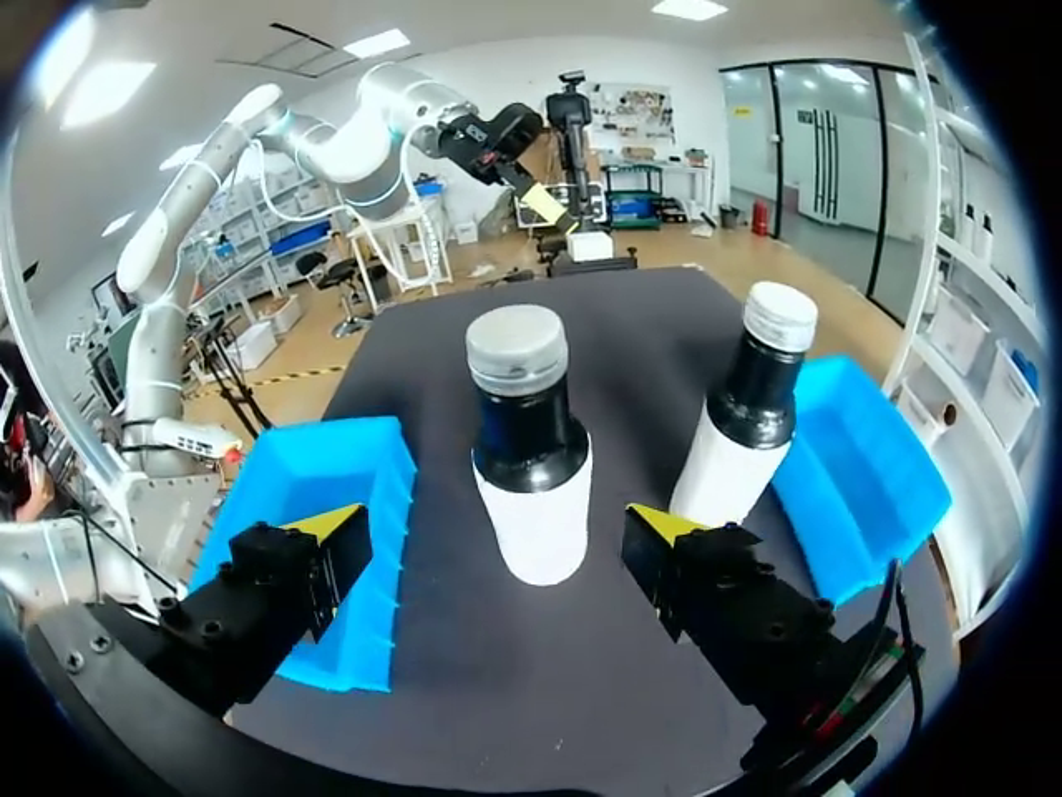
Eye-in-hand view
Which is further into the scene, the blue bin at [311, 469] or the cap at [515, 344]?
blue bin
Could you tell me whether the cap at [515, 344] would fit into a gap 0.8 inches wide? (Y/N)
N
